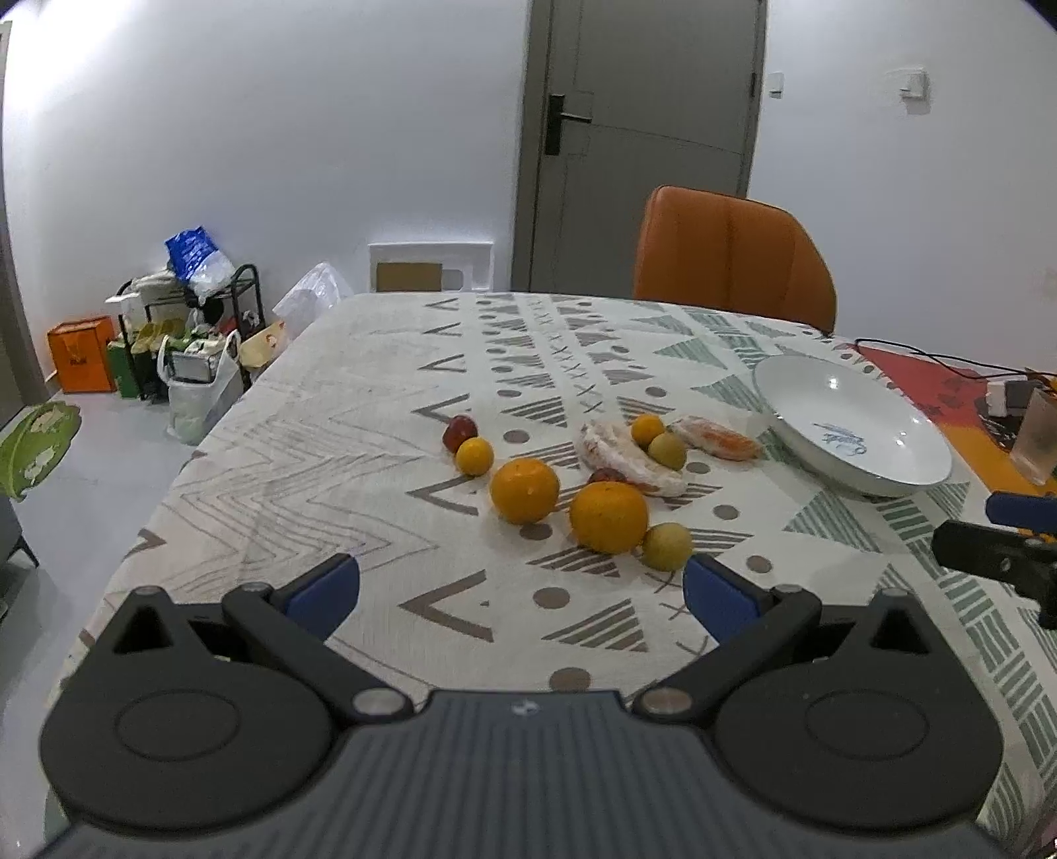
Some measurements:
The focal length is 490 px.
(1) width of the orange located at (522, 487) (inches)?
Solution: 1.5 in
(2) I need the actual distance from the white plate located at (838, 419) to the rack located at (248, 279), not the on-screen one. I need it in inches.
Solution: 75.1 in
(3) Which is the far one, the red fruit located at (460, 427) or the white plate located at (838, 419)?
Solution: the white plate
